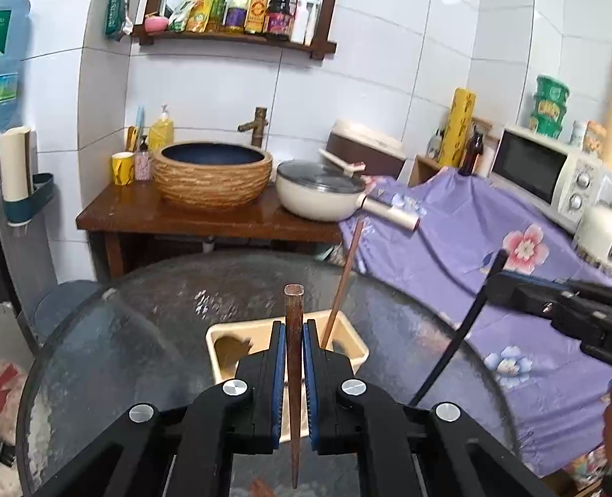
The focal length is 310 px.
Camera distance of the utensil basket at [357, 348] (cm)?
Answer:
Around 28.7 cm.
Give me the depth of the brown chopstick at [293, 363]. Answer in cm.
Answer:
Around 11.9 cm.
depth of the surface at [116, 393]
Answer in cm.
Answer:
Around 32.0 cm.
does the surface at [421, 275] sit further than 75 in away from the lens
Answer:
No.
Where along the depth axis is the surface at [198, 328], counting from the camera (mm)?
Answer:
Around 466 mm.
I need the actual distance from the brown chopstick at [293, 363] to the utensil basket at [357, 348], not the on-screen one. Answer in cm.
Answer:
Around 18.5 cm.
